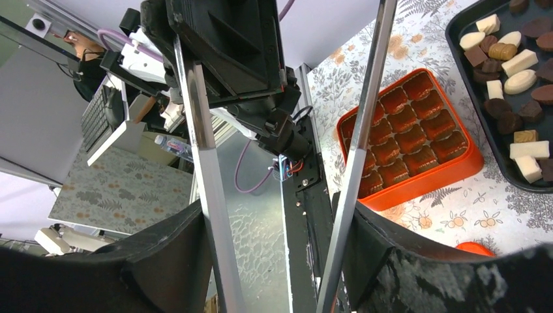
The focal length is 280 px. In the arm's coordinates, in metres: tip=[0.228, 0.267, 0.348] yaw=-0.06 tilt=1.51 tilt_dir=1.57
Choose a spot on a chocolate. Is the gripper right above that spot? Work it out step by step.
Chocolate: pixel (509, 122)
Where the gripper would land: (470, 284)
Gap right in the image ~ 0.116 m
Gap up in the image ~ 0.179 m
Image right, in the arm's axes = (cos(yaw), sin(yaw)) = (cos(-0.06), sin(-0.06)) = (0.998, -0.060)
Image up, in the arm's axes = (-sin(yaw), cos(yaw)) = (0.060, 0.998)
Move = gap right * image right + gap up * image up = 0.116 * (0.998, -0.060) + 0.179 * (0.060, 0.998) = (0.127, 0.172) m
Target = tip + move = (0.228, 0.267) + (0.127, 0.172) = (0.355, 0.439) m
Distance to move = sqrt(0.127**2 + 0.172**2) = 0.214 m
Lined up (within 0.02 m)? 0.214 >= 0.02, so no
